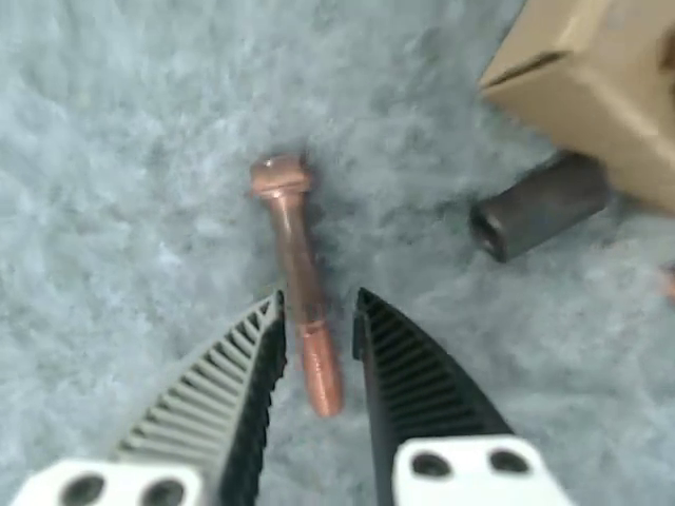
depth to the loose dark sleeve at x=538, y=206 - 12.0 cm
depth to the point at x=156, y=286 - 12.8 cm
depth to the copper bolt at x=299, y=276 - 12.2 cm
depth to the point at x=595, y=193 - 12.1 cm
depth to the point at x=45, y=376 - 13.1 cm
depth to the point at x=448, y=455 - 7.5 cm
